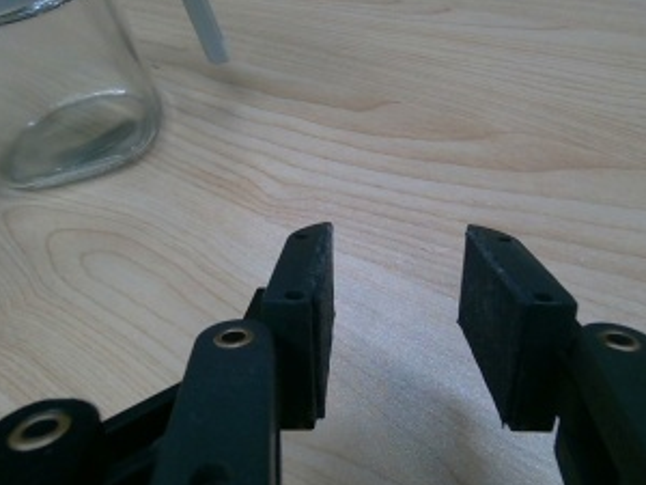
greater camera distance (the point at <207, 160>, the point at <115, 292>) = the point at <207, 160>
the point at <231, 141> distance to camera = 8.3 in
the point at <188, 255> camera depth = 6.6 in
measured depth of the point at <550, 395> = 2.8 in
